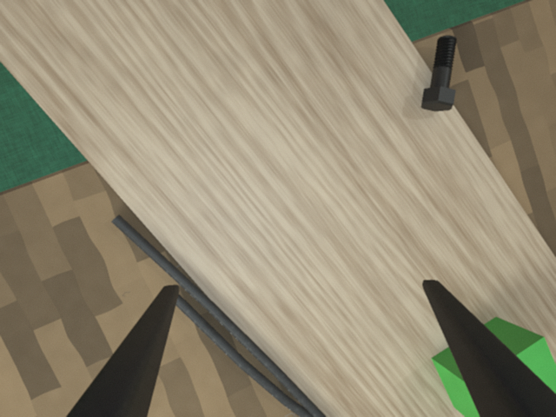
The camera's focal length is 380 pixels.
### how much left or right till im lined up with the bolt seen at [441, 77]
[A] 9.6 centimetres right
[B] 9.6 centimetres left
[A]

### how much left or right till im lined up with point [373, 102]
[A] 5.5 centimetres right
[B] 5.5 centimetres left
[A]

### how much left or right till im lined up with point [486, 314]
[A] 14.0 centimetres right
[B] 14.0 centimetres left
[A]

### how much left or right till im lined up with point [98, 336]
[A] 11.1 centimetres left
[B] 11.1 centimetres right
[A]

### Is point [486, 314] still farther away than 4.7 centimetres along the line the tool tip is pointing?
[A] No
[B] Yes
[B]

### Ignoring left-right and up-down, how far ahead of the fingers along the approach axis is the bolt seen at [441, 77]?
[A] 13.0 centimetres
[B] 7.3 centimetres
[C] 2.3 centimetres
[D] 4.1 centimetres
[A]

